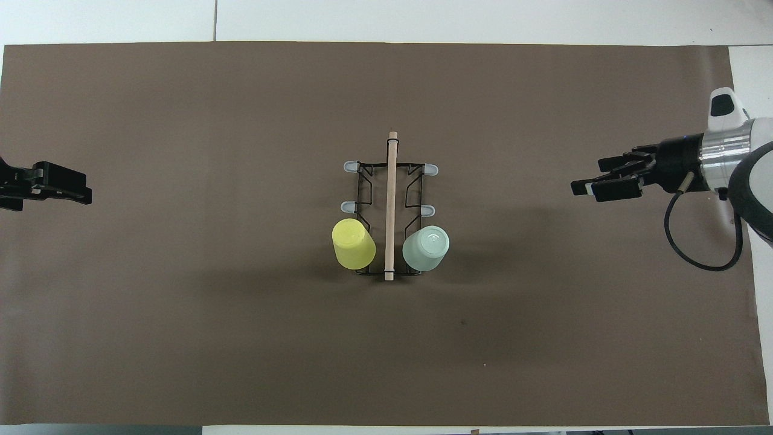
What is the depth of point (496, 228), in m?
0.851
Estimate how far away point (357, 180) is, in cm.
86.9
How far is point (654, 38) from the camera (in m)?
0.906
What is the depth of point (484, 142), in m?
0.881
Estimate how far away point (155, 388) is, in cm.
81.2
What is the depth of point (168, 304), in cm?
83.9
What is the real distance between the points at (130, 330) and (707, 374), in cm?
115.2
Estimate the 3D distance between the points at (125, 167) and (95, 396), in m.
0.462
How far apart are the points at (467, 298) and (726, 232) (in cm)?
54.7
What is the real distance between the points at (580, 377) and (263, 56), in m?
0.932
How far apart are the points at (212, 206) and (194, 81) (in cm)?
27.7
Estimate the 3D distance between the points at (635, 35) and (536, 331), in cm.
67.8
